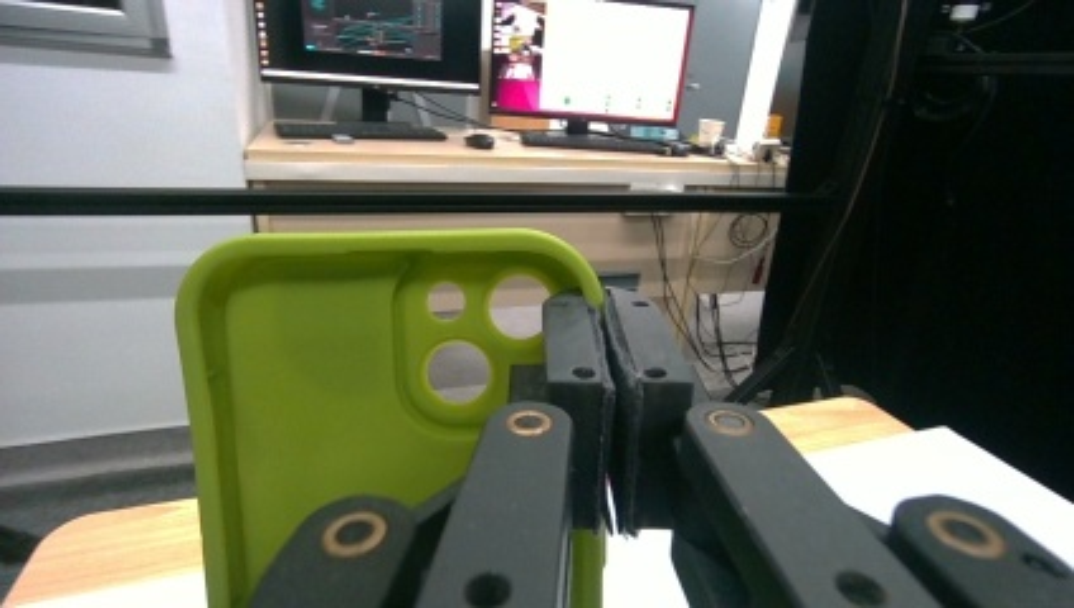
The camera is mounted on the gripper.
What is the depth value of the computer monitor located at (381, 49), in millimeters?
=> 1544 mm
